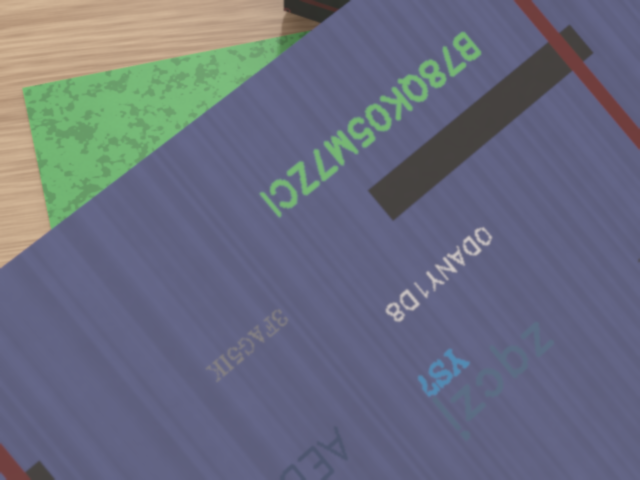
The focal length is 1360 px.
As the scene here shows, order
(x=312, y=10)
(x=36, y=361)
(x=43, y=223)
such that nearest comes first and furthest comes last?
(x=36, y=361), (x=43, y=223), (x=312, y=10)

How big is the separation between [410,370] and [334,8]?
251 millimetres

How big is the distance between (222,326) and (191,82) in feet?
0.801

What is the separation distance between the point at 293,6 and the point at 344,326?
0.257m

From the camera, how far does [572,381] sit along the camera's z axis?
179mm

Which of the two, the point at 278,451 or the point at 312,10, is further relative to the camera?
the point at 312,10

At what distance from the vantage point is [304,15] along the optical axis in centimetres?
41.9

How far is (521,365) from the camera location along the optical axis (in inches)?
7.02

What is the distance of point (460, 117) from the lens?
18.3cm

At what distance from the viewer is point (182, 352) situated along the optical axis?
169 mm

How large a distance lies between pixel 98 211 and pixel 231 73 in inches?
9.55

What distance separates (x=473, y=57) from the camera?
7.31 inches

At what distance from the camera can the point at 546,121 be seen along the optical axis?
0.186 m

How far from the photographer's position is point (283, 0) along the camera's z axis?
425mm

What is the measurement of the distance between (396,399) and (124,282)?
37 millimetres

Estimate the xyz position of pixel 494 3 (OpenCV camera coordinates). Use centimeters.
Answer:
(2.4, -3.3, 18.8)

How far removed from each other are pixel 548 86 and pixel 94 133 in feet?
0.755

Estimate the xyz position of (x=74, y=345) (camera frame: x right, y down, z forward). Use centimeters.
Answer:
(-3.0, 1.3, 16.7)

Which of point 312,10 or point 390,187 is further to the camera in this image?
point 312,10

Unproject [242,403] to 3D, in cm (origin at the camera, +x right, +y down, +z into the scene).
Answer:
(-1.0, 2.0, 16.9)

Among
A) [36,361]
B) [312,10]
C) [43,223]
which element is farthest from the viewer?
[312,10]

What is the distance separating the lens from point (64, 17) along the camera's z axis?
420 millimetres
